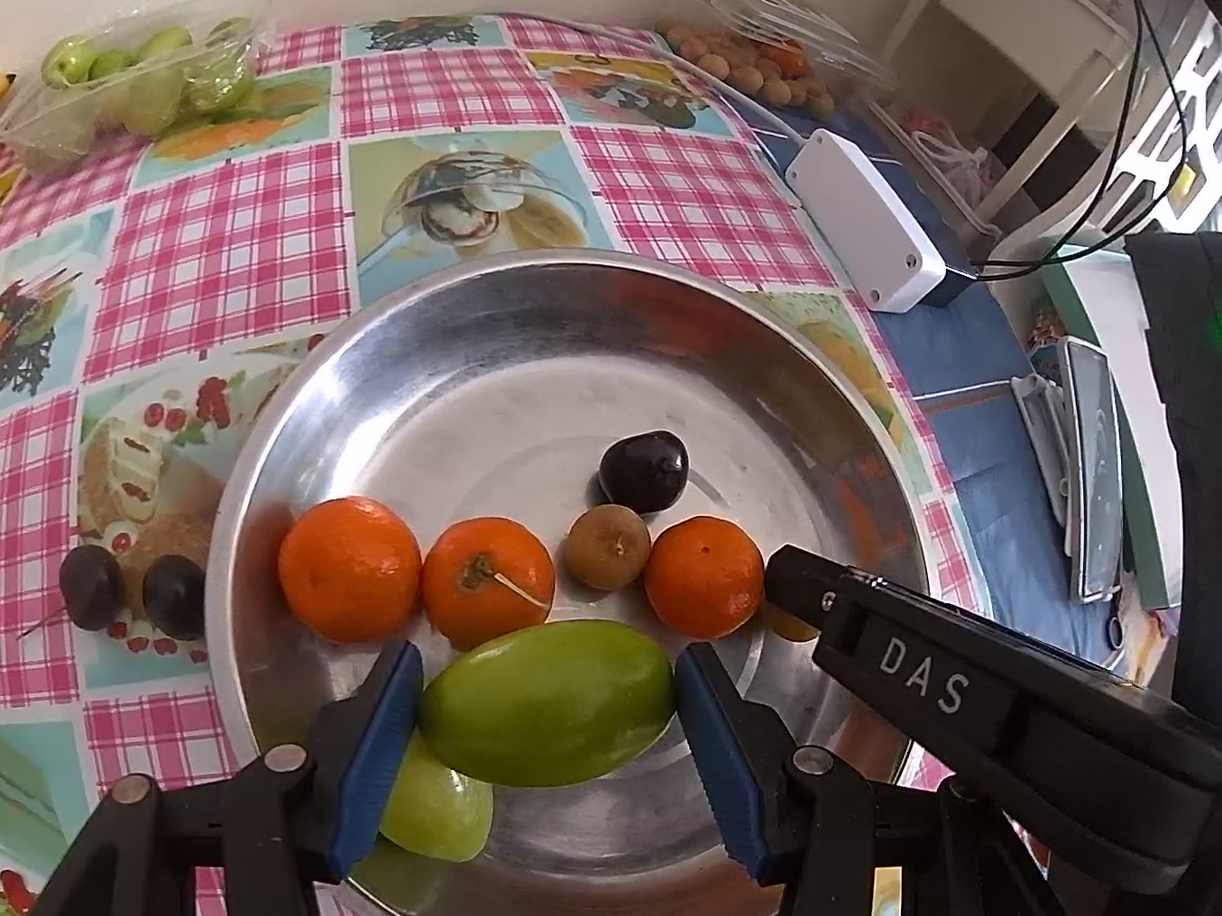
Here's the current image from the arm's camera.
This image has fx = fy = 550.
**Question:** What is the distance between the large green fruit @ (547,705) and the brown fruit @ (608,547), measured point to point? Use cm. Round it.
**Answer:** Around 7 centimeters.

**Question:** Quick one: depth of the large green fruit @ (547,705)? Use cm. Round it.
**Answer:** It's 10 centimeters away.

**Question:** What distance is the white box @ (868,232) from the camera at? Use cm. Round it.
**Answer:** Approximately 24 centimeters.

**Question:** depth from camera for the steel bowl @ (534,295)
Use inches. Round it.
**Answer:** That's 7 inches.

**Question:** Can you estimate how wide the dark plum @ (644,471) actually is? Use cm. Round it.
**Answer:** roughly 3 centimeters

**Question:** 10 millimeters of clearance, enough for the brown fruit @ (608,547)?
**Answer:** No.

